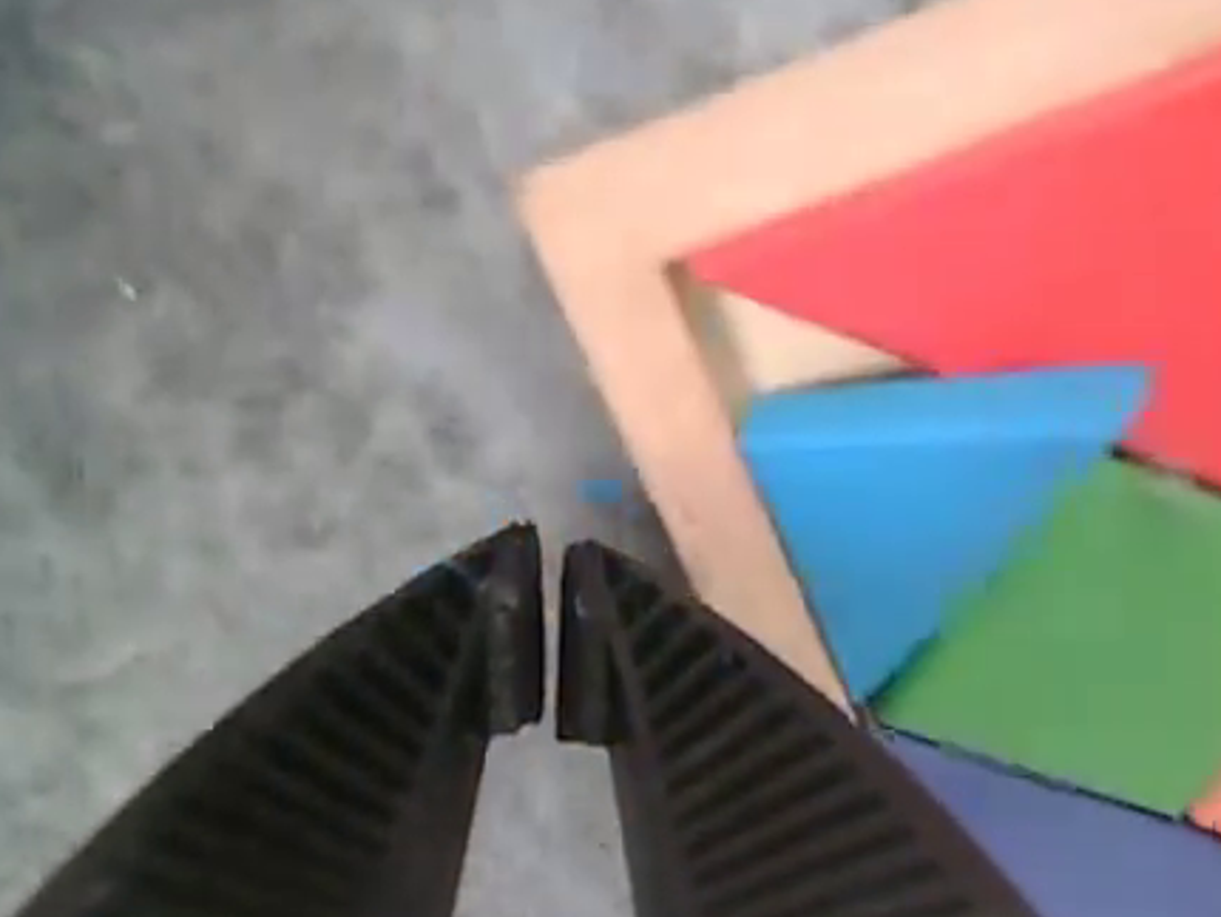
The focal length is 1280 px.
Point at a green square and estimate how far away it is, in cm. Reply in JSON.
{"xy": [1134, 637], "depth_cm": 12.2}
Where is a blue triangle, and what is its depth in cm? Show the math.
Position in the image: (935, 495)
Edge pixels: (843, 383), (1012, 543)
Size in the image = sqrt((1012 - 843)^2 + (543 - 383)^2) = 233 px
Actual size: about 2.1 cm
Depth = focal length * actual size / size in the image = 1280 * 2.1 / 233 = 11.5 cm
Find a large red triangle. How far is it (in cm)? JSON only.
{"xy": [1191, 228], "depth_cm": 10.7}
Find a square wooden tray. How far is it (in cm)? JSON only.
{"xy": [617, 293], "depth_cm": 11.0}
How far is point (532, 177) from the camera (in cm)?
10.7
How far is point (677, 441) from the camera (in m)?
0.116
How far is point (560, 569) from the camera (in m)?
0.128
